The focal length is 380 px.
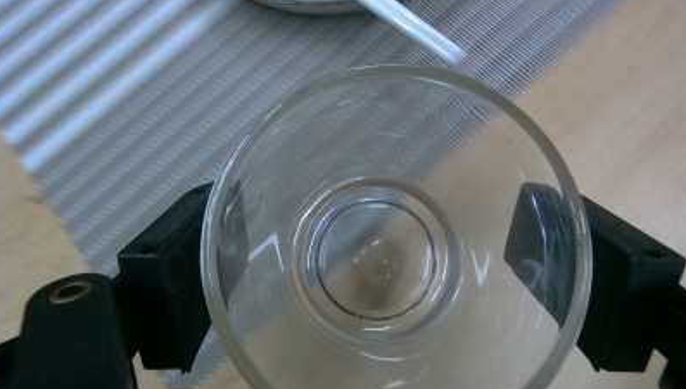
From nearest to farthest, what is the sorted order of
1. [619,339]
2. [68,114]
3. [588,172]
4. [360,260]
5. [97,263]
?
1. [619,339]
2. [360,260]
3. [588,172]
4. [97,263]
5. [68,114]

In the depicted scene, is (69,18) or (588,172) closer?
(588,172)

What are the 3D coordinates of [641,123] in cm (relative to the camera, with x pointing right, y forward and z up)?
(14.2, 17.6, 3.4)

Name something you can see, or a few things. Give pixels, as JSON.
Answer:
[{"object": "clear round drinking glass", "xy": [396, 234]}]

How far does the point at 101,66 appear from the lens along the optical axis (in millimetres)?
219

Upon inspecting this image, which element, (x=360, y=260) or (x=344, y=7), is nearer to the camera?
(x=360, y=260)

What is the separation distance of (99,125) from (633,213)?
0.278 meters

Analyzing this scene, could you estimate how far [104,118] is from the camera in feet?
0.695

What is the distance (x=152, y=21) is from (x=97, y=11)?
1.56 inches

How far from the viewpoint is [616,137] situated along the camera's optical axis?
176 mm

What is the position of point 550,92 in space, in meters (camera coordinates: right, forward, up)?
(0.103, 0.184, 0.051)

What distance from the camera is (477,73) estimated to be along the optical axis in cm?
19.0

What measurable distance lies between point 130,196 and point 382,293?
14.6 centimetres

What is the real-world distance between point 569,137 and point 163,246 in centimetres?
18.4

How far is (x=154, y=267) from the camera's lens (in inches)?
2.57

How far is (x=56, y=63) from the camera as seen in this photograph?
0.224 meters

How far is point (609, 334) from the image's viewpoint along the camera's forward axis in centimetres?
7.0

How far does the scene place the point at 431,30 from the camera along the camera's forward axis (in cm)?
15.4
